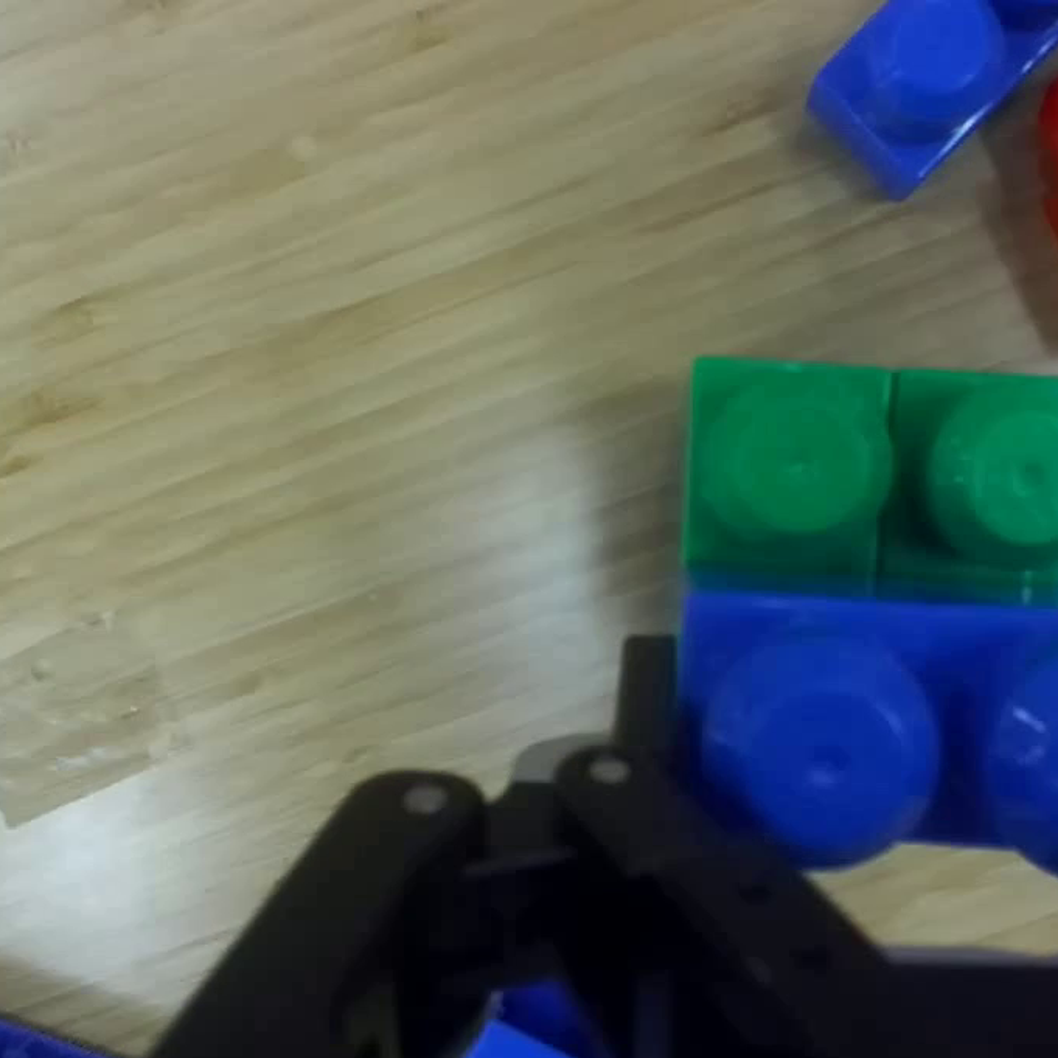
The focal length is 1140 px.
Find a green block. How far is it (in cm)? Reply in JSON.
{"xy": [794, 466], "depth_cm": 16.4}
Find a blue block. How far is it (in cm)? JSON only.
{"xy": [816, 754], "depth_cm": 13.1}
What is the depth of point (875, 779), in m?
0.130
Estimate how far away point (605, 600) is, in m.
0.268
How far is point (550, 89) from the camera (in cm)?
25.2
